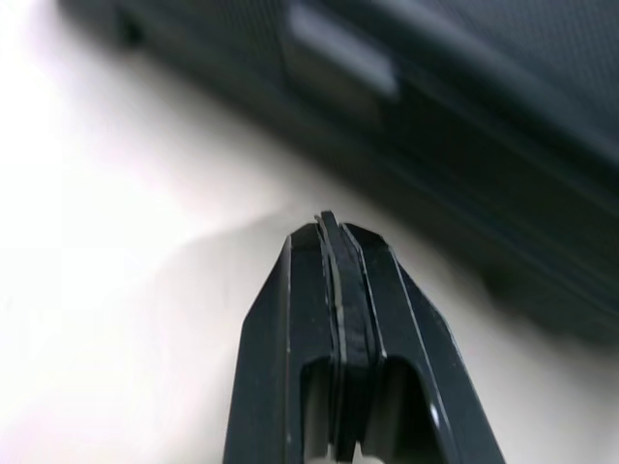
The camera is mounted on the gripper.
distance from camera to the point at (282,64): 93 millimeters
distance from camera to the point at (403,157): 94 millimeters
distance from camera to the point at (309,270): 65 millimeters
distance from camera to the point at (280,202): 113 millimeters
